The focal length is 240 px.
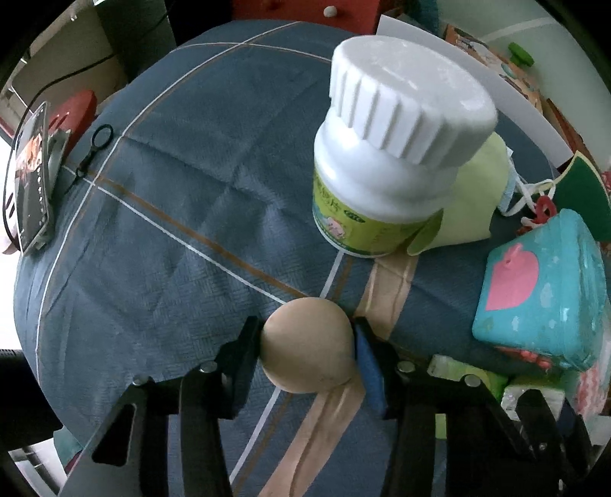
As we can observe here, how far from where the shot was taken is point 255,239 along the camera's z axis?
0.424 feet

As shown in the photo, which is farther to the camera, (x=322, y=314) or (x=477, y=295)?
(x=477, y=295)

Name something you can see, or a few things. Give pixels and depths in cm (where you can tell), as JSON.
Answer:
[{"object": "blue plaid bedspread", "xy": [160, 214], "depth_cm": 12.8}, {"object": "white pill bottle", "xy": [397, 153], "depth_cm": 5.1}, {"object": "teal box", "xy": [542, 291]}, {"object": "beige ball", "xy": [307, 346], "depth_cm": 10.3}, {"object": "pale green cloth", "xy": [474, 199], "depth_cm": 13.4}]

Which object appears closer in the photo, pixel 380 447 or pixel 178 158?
pixel 380 447

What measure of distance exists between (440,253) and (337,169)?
3.96 inches

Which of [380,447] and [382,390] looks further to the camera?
[380,447]

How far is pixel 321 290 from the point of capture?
125 mm

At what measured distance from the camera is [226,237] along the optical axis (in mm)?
128

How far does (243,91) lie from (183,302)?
16.6cm

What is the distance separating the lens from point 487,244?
13.7 centimetres

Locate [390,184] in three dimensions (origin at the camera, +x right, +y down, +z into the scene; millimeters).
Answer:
(25, -23, 63)

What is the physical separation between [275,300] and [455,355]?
0.117 meters

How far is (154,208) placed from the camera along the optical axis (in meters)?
0.128

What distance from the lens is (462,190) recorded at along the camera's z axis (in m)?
0.135

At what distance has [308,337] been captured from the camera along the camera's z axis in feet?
0.340

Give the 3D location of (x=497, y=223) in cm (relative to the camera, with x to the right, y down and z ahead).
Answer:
(15.6, -3.2, 14.1)

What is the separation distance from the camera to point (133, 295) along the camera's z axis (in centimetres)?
11.6

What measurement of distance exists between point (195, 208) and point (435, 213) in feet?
0.421
